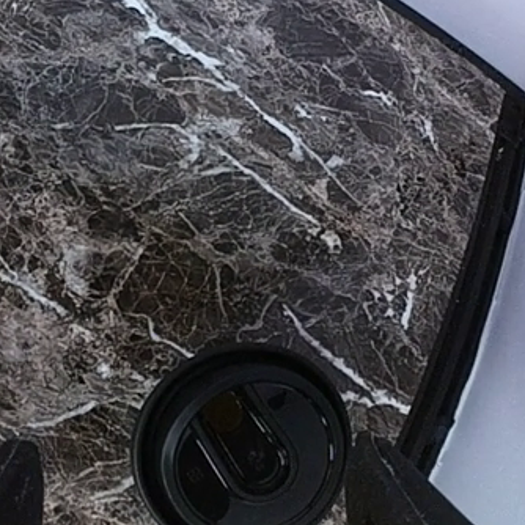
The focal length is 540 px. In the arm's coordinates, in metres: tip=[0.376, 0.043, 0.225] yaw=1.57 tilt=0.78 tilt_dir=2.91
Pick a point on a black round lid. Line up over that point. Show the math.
Black round lid: pixel (244, 429)
Going straight down, the gripper lands at: (134, 416)
Offset right in the picture ≈ 0.038 m
Offset up in the picture ≈ -0.004 m
Picture right, in the arm's axes = (cos(yaw), sin(yaw)) = (cos(1.57), sin(1.57)) = (0.001, 1.000)
Picture up, in the arm's axes = (-sin(yaw), cos(yaw)) = (-1.000, 0.001)
Move = offset right × picture right + offset up × picture up = 0.038 × (0.001, 1.000) + (-0.004) × (-1.000, 0.001) = (0.004, 0.038) m
Target = tip + move = (0.376, 0.043) + (0.004, 0.038) = (0.380, 0.081) m
Distance to move = √(0.004² + 0.038²) = 0.038 m
Lined up to begin with (within 0.02 m)? 0.038 ≥ 0.02, so no
